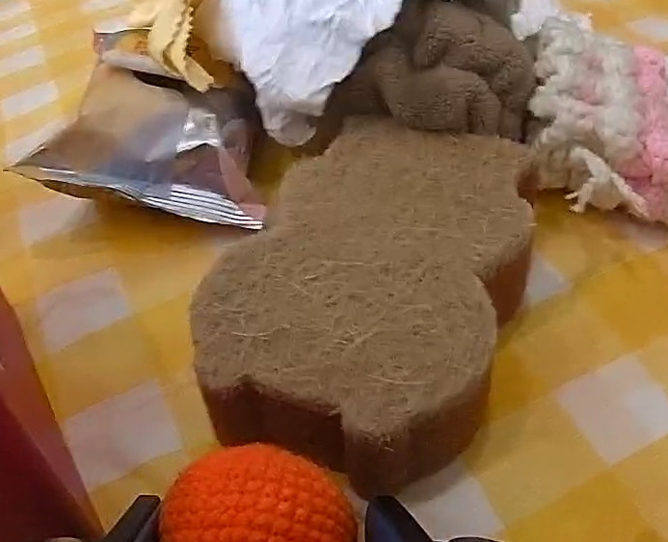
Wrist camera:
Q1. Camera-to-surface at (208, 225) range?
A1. 246 mm

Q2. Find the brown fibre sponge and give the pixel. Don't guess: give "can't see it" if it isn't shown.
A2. (368, 306)

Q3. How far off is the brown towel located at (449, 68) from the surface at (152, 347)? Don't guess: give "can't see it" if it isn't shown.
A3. 126 mm

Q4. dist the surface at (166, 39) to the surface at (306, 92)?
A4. 56 mm

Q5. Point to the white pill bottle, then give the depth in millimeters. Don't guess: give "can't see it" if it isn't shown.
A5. can't see it

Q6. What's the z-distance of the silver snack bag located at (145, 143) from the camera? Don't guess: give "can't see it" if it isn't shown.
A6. 233 mm

